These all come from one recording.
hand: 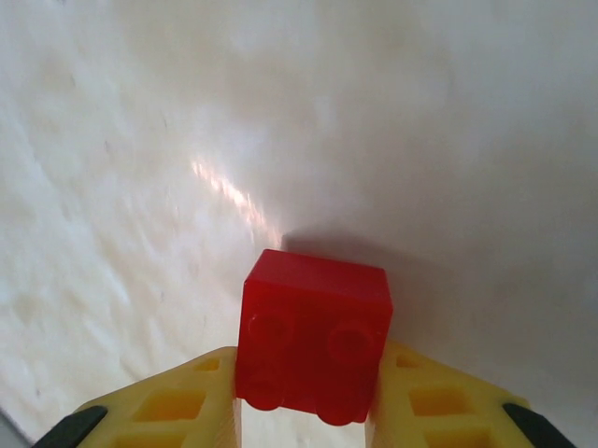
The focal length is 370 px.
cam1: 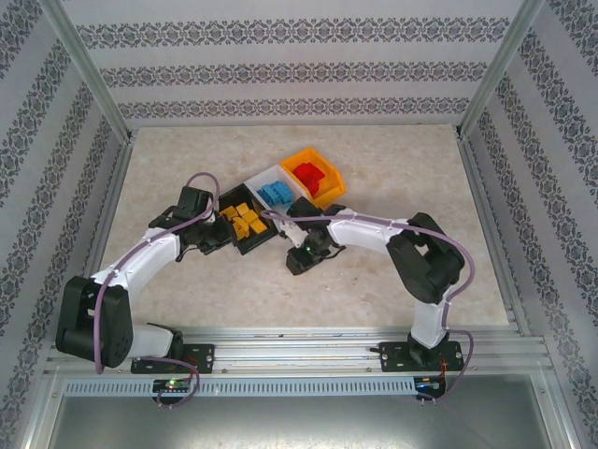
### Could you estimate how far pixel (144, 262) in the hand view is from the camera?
0.117 meters

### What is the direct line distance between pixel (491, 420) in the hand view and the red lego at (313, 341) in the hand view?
0.035 meters

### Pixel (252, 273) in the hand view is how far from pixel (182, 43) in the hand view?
0.062 meters

